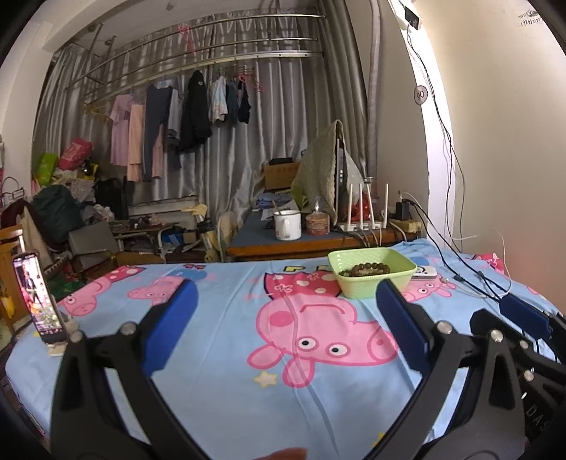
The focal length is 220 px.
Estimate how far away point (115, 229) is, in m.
1.514
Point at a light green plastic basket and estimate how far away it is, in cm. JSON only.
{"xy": [362, 286], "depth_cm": 36.8}
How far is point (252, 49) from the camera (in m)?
1.648
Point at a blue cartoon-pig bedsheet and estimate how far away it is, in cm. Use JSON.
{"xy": [274, 363], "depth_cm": 24.1}
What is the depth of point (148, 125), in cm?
139.9
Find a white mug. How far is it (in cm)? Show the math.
Pixel: (287, 221)
Edges: (286, 210), (288, 240)
Size in the image = √((288 - 286)² + (240 - 210)²) = 30 px
Actual size ≈ 9.5 cm
Distance = focal length · actual size / size in the image = 220 · 9.5 / 30 = 69.7 cm
